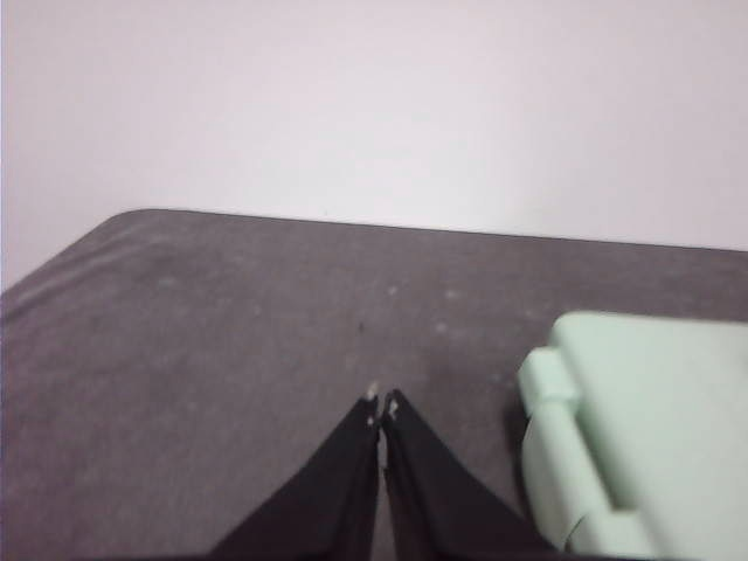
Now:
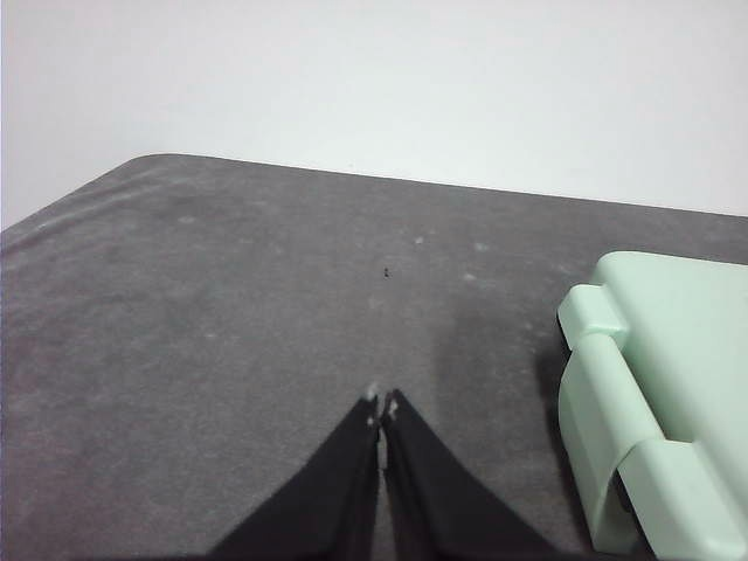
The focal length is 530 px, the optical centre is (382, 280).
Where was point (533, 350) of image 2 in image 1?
[501, 402]
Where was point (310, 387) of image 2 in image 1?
[289, 455]
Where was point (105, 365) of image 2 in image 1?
[91, 443]
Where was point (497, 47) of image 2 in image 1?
[460, 101]
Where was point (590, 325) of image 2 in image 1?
[546, 392]
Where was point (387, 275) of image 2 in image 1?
[362, 330]
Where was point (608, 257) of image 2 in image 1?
[562, 321]
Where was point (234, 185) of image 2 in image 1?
[213, 240]
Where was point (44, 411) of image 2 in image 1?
[35, 496]
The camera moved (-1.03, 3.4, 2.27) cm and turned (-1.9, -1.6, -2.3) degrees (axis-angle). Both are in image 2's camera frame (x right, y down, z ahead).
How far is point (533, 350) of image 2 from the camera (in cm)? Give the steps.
Match in image 1: (501, 402)
Lens distortion: small
With the camera's turn undone = (501, 402) rotated by (1.9, 1.6, 2.3) degrees = (511, 389)
Shift in y = 389 - 350 = 39 px
Pixels from centre = 389 - 280 = 109 px
Depth = (focal length · move down - pixels from centre · move ahead) / shift = (530 · 3.4 - 109 · 2.27) / 39 = (1802 - 247.43) / 39 = 1554.57 / 39 = 39.9 cm
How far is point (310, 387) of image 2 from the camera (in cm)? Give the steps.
Match in image 1: (289, 455)
Lens distortion: small
With the camera's turn undone = (289, 455) rotated by (1.9, 1.6, 2.3) degrees = (299, 431)
Shift in y = 431 - 387 = 44 px
Pixels from centre = 431 - 280 = 151 px
Depth = (focal length · move down - pixels from centre · move ahead) / shift = (530 · 3.4 - 151 · 2.27) / 44 = (1802 - 342.77) / 44 = 1459.23 / 44 = 33.2 cm
